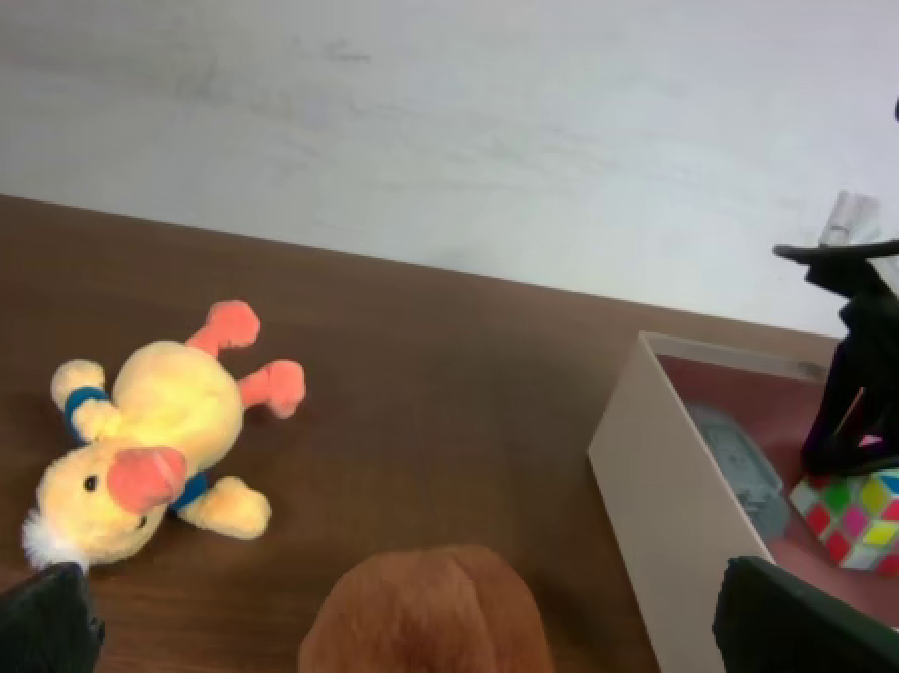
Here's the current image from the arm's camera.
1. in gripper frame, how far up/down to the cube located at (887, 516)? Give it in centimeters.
The TCP, moving up or down in the tool frame to center on the cube located at (887, 516), needs to go 15.3 cm down.
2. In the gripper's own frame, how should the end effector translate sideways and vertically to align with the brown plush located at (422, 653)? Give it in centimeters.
You'd move 0.3 cm to the right and 8.5 cm down.
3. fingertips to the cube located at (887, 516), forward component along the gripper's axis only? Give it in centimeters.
I'd say 20.4 cm.
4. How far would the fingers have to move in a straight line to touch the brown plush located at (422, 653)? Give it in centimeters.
Close to 10.5 cm.
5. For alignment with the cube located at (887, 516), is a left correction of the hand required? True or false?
False.
